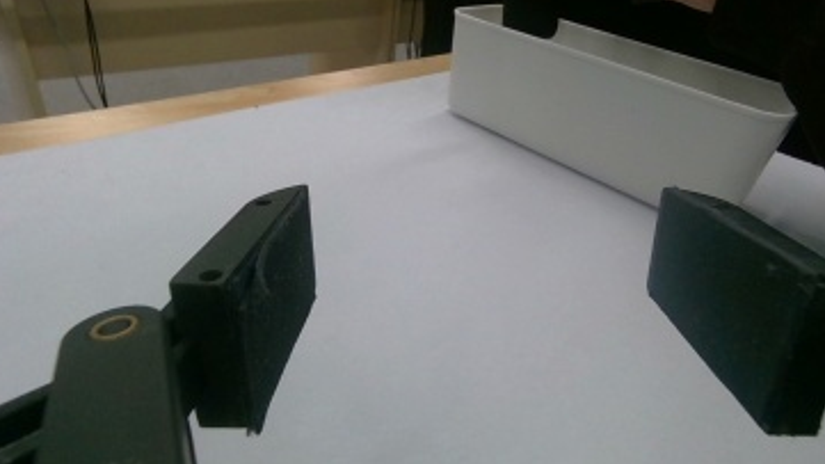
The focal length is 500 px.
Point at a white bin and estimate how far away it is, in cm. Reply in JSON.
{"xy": [654, 120], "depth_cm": 35.2}
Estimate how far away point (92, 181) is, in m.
0.315
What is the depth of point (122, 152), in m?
0.350
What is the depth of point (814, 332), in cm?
7.2
